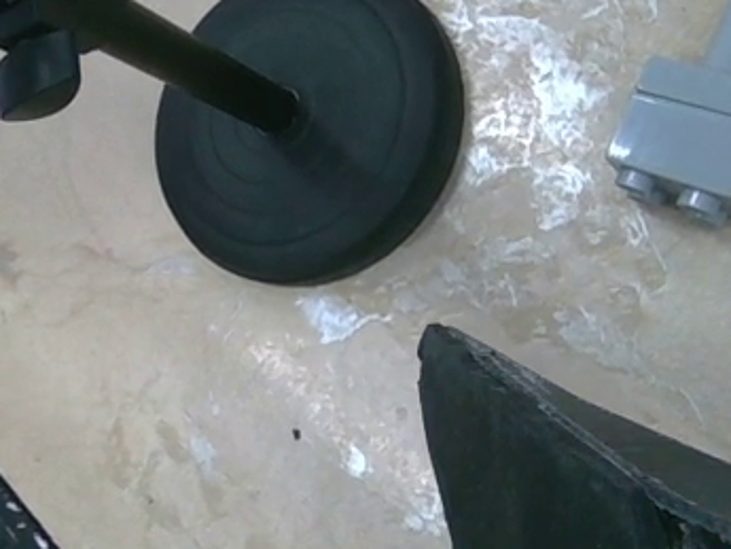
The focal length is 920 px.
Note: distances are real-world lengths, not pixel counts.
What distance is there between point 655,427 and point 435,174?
3.75 inches

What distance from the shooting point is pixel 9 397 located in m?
0.374

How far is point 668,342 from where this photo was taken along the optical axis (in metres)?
0.273

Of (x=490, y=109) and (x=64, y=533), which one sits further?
(x=64, y=533)

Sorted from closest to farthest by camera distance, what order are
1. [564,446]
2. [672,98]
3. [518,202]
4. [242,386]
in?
1. [564,446]
2. [672,98]
3. [518,202]
4. [242,386]

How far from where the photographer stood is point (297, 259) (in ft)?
1.011

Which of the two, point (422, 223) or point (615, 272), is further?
point (422, 223)

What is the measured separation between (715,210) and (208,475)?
18.5 cm

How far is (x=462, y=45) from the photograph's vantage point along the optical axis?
309mm

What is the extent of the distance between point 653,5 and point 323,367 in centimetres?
15.0

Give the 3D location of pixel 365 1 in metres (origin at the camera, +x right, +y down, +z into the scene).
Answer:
(-0.001, -0.092, 0.311)

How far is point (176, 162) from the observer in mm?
335

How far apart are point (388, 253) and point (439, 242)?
0.65 inches

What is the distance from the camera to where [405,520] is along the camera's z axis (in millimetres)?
297

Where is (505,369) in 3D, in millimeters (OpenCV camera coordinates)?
(17, 12, 125)

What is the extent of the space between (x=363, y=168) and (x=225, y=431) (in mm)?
106

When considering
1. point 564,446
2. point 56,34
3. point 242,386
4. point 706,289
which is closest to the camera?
point 564,446

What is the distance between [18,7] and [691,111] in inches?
6.54

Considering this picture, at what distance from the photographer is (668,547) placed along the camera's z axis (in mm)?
79

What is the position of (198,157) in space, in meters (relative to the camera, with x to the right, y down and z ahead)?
(-0.062, -0.043, 0.330)

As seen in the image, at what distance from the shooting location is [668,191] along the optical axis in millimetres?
259

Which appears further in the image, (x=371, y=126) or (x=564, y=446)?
(x=371, y=126)

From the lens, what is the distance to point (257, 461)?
0.321 meters
